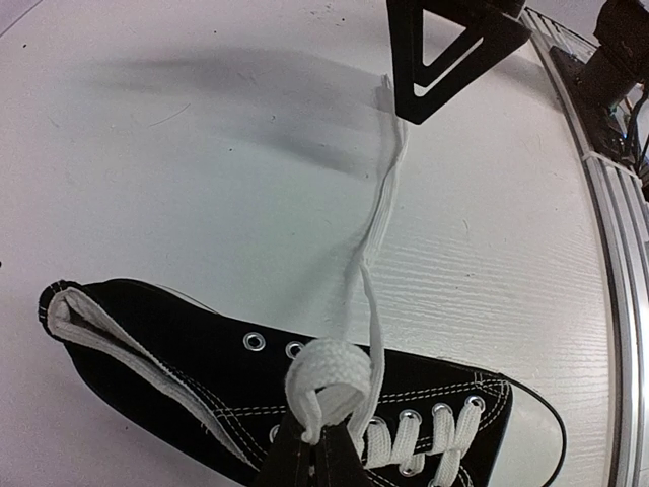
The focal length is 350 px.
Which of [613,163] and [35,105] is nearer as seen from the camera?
[35,105]

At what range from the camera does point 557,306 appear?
0.197 m

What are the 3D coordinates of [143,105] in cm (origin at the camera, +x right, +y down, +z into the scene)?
(-13.0, -10.0, 22.6)

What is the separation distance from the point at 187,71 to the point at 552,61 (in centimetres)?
44.5

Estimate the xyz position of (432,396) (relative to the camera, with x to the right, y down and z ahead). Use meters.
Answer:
(0.049, 0.067, 0.130)

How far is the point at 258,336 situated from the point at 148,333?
0.147 feet

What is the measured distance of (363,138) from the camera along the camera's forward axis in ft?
0.771

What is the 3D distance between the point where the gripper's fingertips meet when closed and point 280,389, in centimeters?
3.2

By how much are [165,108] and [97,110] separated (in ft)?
0.195

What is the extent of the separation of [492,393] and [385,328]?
0.219 feet

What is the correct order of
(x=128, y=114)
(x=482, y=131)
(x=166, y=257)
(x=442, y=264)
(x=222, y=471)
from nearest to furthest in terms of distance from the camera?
(x=222, y=471)
(x=166, y=257)
(x=442, y=264)
(x=128, y=114)
(x=482, y=131)

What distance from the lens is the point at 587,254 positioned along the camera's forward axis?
222mm

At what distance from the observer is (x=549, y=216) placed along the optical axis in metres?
0.231

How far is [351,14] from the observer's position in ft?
1.044

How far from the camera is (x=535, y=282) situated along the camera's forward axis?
20.3cm

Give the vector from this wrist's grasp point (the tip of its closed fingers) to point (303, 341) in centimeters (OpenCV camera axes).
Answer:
(-0.5, -0.9, 4.5)

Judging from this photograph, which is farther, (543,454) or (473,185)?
(473,185)

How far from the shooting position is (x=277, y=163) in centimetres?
21.5

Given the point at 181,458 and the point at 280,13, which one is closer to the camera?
the point at 181,458

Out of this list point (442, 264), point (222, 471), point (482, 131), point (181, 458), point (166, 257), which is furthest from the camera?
point (482, 131)

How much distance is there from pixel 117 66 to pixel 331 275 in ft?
0.842

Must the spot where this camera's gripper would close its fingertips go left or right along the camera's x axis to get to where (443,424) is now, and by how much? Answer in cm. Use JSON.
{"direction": "right", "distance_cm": 5.0}

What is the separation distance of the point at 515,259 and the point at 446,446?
147 mm

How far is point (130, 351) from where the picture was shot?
0.111 m

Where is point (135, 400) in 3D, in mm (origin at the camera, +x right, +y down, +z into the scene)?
(-73, 66, 115)

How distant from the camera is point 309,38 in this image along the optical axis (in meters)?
0.286

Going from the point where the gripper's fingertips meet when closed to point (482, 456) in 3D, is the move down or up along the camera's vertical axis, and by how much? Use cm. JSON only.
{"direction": "down", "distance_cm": 4.2}
